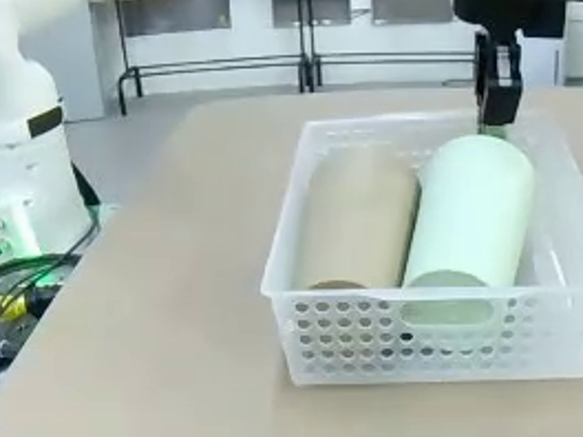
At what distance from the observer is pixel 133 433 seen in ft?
1.509

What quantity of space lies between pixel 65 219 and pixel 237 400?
58.1 cm

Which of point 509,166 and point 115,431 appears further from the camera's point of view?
point 509,166

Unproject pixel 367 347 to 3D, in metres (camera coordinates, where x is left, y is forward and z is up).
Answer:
(-0.044, 0.462, -0.075)

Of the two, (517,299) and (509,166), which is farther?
(509,166)

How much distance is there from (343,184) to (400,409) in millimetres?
164

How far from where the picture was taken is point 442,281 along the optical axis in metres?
0.468

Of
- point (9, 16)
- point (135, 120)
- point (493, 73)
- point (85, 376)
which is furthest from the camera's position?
point (135, 120)

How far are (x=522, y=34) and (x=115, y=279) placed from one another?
373 mm

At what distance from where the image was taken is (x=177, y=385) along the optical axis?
0.501 meters

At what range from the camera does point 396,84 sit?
381.5cm

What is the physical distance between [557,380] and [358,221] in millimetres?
159

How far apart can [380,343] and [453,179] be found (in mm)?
142

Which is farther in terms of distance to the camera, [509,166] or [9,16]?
[9,16]

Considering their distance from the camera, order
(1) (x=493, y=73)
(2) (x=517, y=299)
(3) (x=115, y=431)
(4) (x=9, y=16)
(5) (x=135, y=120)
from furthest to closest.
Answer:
1. (5) (x=135, y=120)
2. (4) (x=9, y=16)
3. (1) (x=493, y=73)
4. (3) (x=115, y=431)
5. (2) (x=517, y=299)

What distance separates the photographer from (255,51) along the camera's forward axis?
401.2 cm

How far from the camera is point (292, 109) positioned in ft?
3.396

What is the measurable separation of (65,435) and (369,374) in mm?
190

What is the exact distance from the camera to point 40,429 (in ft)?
1.545

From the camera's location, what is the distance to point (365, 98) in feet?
3.492

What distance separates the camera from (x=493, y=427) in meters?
0.431

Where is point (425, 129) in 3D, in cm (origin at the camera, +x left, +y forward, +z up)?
(-11.1, 66.9, 7.7)

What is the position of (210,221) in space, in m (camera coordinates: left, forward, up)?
(0.073, 0.727, -0.002)
